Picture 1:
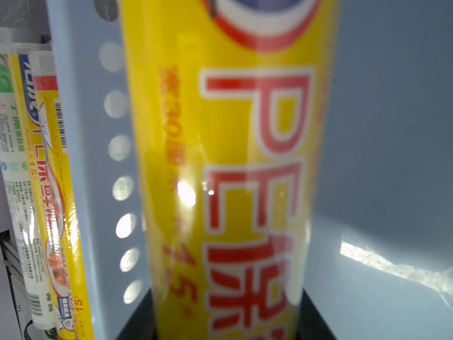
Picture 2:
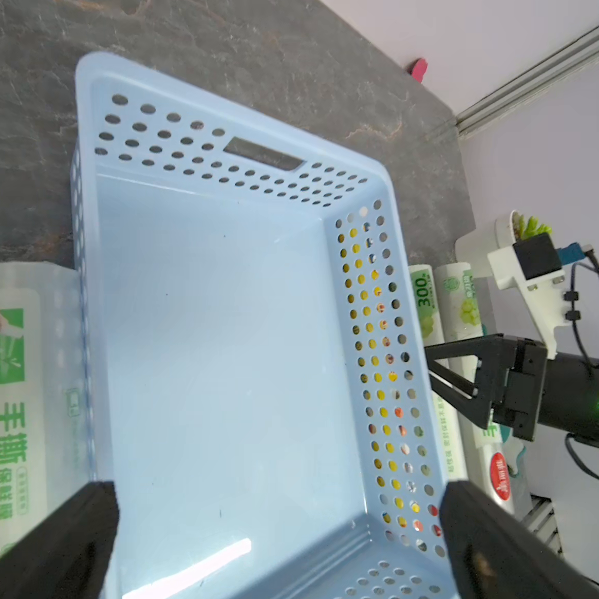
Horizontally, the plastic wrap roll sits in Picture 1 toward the left.
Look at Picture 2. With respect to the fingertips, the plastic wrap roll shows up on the left side of the frame.
